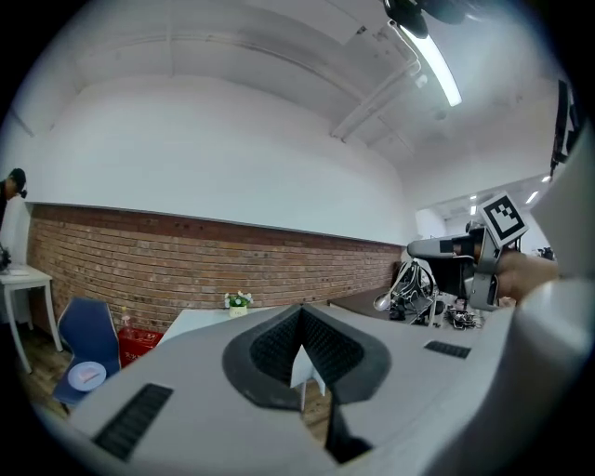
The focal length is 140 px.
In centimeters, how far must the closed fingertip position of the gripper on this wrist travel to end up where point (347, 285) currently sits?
159.5

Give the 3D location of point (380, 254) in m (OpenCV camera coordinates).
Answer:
(1.247, 0.264, 1.902)

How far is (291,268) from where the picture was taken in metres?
1.23

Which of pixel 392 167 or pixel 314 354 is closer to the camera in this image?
pixel 314 354

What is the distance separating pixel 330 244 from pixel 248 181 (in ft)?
3.29

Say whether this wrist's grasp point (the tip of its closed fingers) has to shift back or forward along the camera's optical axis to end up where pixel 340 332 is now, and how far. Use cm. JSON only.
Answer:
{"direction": "back", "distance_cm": 4.4}

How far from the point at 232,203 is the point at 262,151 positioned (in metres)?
0.55

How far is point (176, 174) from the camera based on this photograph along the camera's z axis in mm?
759

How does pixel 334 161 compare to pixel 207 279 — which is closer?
pixel 207 279

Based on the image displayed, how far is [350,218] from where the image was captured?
1476 millimetres

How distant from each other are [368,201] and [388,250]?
926mm

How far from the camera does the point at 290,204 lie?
1.15 m

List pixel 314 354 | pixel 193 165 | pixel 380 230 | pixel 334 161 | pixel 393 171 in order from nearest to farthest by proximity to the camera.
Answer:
pixel 314 354 < pixel 193 165 < pixel 334 161 < pixel 380 230 < pixel 393 171

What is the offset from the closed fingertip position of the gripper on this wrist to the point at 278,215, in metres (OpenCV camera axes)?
(-0.154, -0.222, 0.980)

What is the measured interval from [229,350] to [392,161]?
10.962ft

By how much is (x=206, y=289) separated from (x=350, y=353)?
1.14 metres

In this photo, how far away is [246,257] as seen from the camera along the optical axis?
106.9 cm

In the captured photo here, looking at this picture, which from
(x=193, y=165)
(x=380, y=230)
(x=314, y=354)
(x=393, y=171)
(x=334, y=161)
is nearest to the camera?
(x=314, y=354)

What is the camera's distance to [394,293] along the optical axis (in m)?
0.99

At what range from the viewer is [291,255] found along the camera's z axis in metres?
1.25

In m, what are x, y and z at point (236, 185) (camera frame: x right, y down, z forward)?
(-0.448, -0.381, 0.961)

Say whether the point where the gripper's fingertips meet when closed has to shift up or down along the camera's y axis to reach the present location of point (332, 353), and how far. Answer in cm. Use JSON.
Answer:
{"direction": "down", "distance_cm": 1.8}

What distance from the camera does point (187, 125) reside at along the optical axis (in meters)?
0.79

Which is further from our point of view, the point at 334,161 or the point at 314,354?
the point at 334,161

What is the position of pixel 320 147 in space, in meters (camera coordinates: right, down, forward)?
(0.262, -1.007, 1.413)

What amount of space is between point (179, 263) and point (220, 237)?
0.36m

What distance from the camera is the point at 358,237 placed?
1492 millimetres
